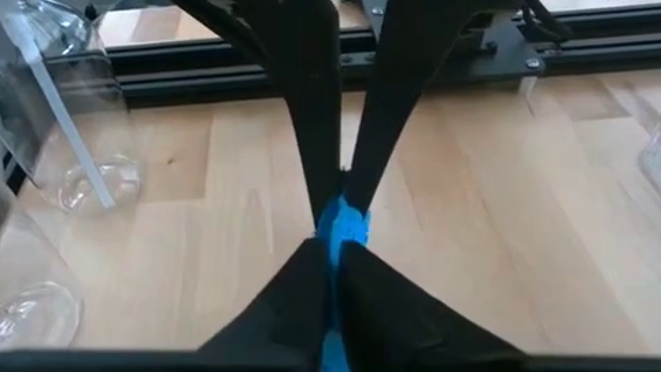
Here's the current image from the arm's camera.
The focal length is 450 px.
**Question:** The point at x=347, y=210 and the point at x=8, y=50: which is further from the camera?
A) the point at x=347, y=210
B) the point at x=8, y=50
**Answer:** B

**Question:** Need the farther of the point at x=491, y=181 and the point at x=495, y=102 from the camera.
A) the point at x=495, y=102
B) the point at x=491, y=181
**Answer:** A

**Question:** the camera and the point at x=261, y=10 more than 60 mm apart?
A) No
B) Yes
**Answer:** B

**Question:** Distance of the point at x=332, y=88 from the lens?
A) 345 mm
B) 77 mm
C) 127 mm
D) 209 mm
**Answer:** C

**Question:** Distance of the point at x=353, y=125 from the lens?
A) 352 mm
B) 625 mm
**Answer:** A

